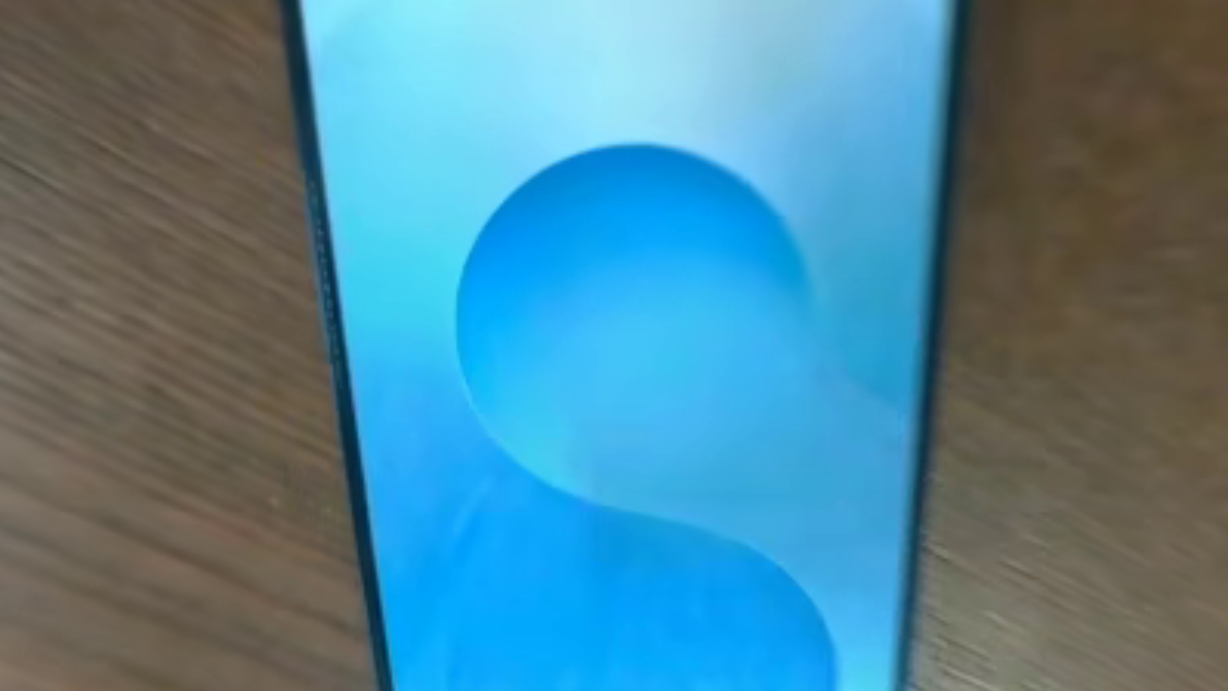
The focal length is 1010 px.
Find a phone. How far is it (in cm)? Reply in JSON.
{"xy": [627, 103], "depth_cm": 11.4}
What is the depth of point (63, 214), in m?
0.12
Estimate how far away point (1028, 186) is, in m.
0.13
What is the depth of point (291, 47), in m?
0.12
